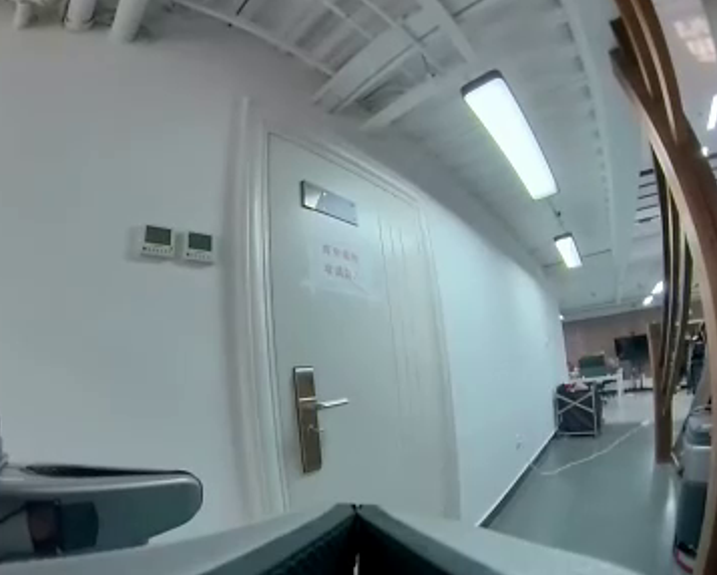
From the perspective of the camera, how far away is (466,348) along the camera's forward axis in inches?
66.36

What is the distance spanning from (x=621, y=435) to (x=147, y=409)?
13.721 feet

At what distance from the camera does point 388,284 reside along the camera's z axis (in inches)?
50.66

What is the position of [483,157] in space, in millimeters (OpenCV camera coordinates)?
(852, -922, 2017)

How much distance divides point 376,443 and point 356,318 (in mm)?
469

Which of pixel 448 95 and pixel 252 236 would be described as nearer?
pixel 252 236

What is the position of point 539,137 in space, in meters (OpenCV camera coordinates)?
(1.168, -1.026, 1.797)

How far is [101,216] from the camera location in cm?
59.3

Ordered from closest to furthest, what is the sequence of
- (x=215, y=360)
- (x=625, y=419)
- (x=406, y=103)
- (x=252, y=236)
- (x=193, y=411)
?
(x=193, y=411) < (x=215, y=360) < (x=252, y=236) < (x=406, y=103) < (x=625, y=419)

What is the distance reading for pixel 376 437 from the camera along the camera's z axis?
1.015 meters

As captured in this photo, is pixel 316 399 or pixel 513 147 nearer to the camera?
pixel 316 399

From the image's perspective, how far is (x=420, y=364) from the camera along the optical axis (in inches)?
51.39

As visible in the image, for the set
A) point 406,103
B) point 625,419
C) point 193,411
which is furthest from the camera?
point 625,419

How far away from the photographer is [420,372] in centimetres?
129.0

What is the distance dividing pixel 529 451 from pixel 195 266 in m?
2.855

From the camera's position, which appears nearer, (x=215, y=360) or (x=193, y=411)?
(x=193, y=411)

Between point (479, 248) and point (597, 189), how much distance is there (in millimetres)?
1370

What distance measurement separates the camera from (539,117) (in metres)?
1.632

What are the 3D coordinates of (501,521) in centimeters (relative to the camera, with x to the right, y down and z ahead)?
(94.6, 147.1, 148.2)

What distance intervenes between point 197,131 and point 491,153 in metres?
1.847

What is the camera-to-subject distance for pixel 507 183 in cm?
231.5

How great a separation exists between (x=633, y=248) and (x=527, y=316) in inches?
67.77

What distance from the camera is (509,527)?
139.2 cm
